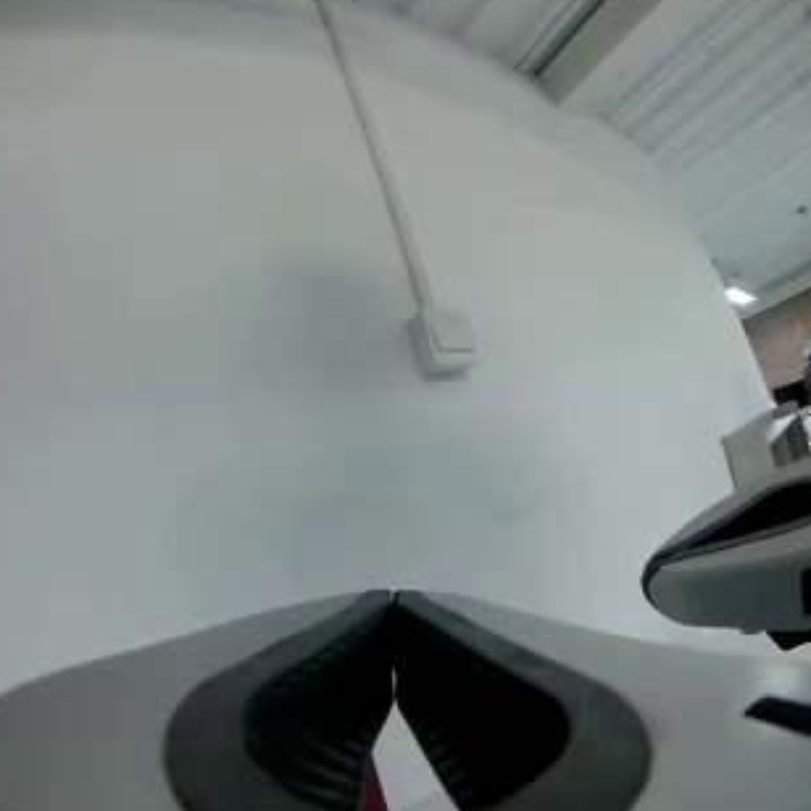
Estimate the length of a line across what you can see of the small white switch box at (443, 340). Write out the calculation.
Real size ~ 9.2 cm
Edge pixels: (437, 310), (451, 375)
Size in pixels = sqrt((451 - 437)**2 + (375 - 310)**2) = 66 px
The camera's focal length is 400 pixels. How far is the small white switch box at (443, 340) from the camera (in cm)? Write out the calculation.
Distance from the camera = focal length * real size / size in pixels = 400 * 9.2 / 66 = 55.8 cm
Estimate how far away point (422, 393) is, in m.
0.54
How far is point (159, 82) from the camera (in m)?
0.50
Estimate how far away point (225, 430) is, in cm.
40.6
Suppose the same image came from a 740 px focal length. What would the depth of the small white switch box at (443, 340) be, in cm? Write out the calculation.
Distance from the camera = focal length * real size / size in pixels = 740 * 9.2 / 66 = 103.2 cm
